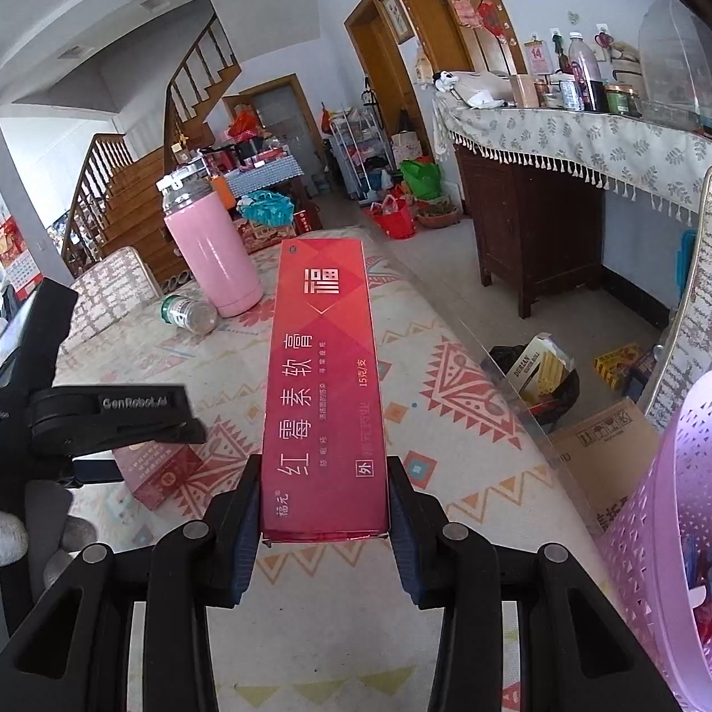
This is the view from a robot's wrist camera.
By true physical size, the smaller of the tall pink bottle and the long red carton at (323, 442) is the long red carton.
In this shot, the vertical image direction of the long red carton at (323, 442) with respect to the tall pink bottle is down.
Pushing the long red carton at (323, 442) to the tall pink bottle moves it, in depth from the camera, farther
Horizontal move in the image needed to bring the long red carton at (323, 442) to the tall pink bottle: left.
